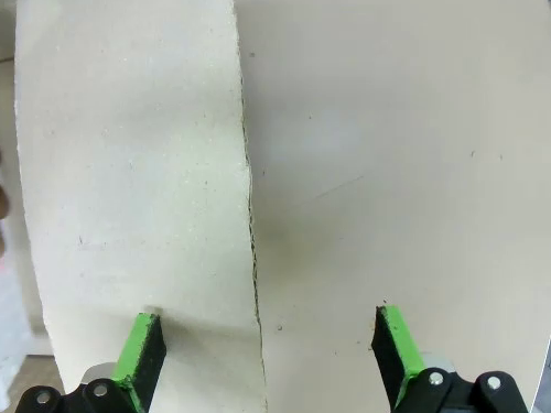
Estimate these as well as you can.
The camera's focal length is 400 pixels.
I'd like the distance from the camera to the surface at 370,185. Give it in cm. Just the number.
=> 30.3
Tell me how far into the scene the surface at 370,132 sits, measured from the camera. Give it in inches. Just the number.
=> 11.7
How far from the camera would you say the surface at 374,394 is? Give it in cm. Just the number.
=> 33.1
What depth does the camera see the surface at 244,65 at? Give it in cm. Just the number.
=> 28.0
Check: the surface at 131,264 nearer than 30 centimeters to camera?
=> Yes
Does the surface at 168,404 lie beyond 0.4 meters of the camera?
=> No
